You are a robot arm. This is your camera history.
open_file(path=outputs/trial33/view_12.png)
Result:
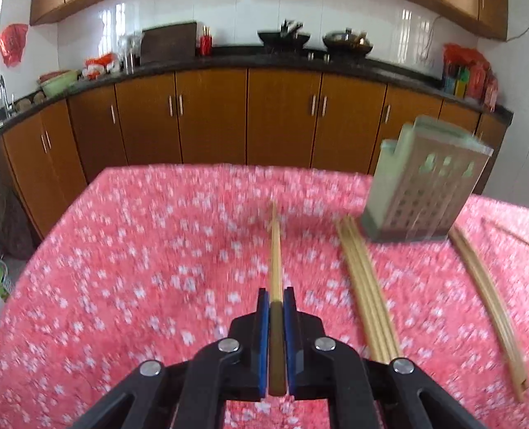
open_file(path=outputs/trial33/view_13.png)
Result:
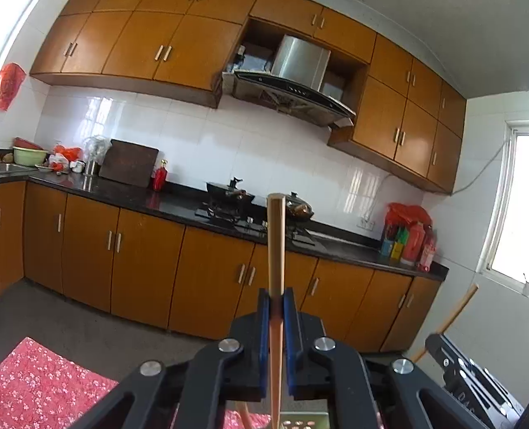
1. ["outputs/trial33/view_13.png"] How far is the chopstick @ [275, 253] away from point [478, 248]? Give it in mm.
2067 mm
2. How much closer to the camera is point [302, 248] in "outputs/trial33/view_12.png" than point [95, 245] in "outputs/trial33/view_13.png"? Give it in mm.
932 mm
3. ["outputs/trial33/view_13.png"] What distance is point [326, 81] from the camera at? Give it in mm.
1848 mm
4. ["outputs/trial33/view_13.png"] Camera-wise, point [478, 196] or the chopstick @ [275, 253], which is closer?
the chopstick @ [275, 253]
